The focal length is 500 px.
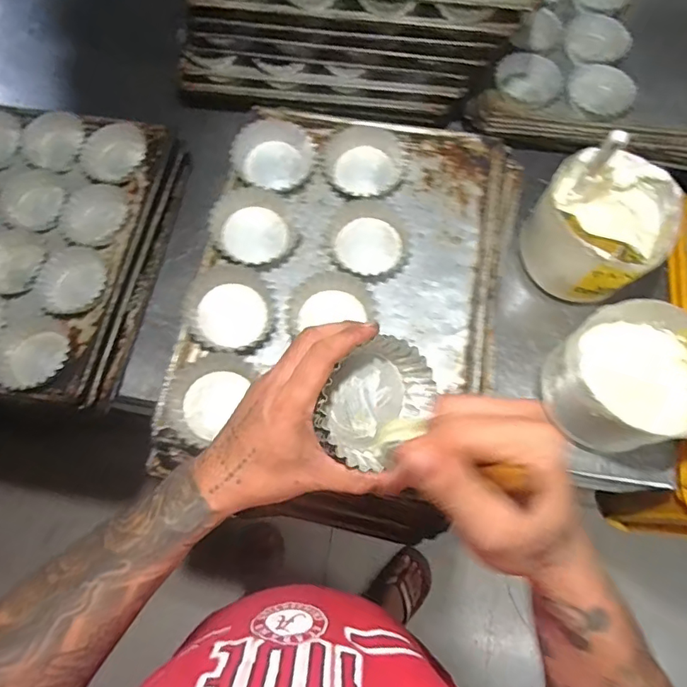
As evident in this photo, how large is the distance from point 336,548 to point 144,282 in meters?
1.008

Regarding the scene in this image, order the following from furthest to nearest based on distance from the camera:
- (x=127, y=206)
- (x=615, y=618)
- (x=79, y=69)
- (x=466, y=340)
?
(x=79, y=69), (x=127, y=206), (x=466, y=340), (x=615, y=618)

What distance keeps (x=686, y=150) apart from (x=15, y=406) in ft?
6.085

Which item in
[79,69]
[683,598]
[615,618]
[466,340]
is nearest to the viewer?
[615,618]

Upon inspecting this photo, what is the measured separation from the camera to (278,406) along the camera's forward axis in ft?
1.117

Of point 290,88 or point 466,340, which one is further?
point 290,88

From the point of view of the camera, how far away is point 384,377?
0.403 m

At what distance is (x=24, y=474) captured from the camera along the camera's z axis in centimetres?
163.2

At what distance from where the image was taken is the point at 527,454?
241mm

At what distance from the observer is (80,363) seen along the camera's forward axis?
2.114ft

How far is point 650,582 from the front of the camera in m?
1.481

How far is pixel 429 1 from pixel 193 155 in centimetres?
43.2

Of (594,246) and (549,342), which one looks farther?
(549,342)

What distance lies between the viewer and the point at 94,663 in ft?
1.149

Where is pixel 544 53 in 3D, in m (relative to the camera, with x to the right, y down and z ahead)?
(0.322, -0.466, 0.796)

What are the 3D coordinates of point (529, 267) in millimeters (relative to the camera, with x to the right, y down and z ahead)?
(281, -115, 749)

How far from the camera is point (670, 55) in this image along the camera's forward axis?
32.95 inches

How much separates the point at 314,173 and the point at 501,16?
1.077 feet

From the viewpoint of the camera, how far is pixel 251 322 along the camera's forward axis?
61.0 cm

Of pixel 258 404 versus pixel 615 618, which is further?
pixel 258 404

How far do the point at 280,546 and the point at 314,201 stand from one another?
1.024 metres

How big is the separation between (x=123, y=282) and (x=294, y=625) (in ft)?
1.688

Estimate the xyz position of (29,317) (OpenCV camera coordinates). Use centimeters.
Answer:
(-42.5, -3.5, 67.2)
